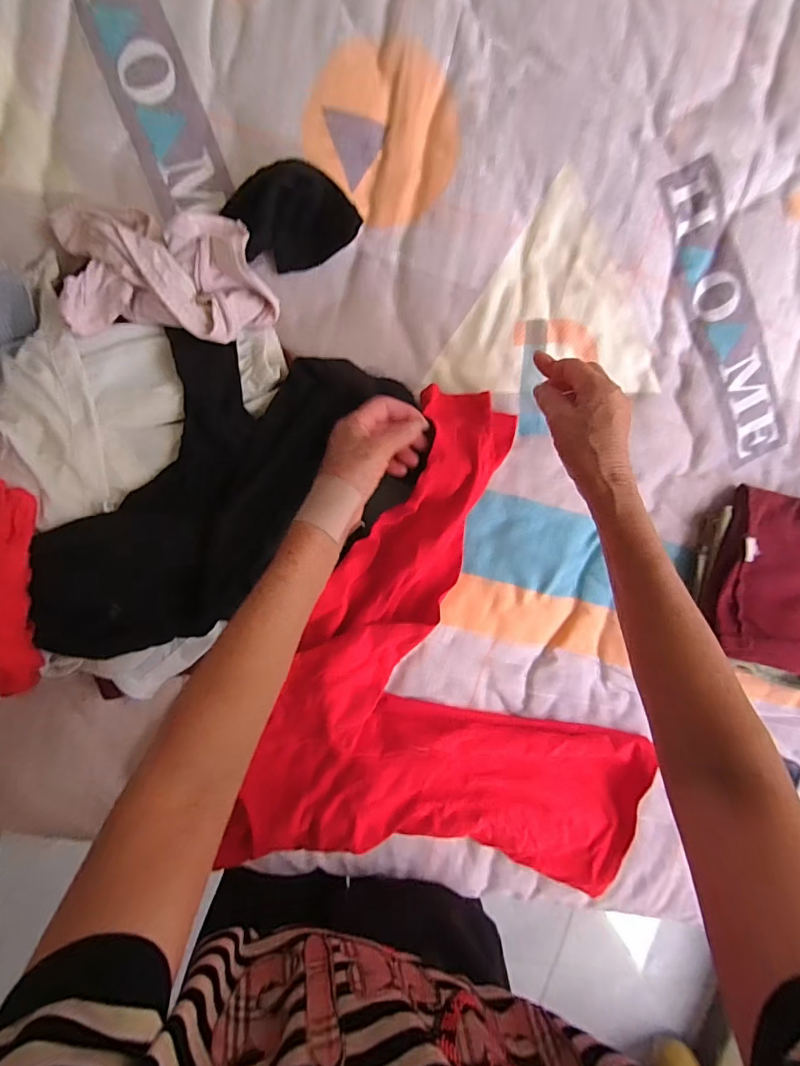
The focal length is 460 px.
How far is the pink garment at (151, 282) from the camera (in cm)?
39.9
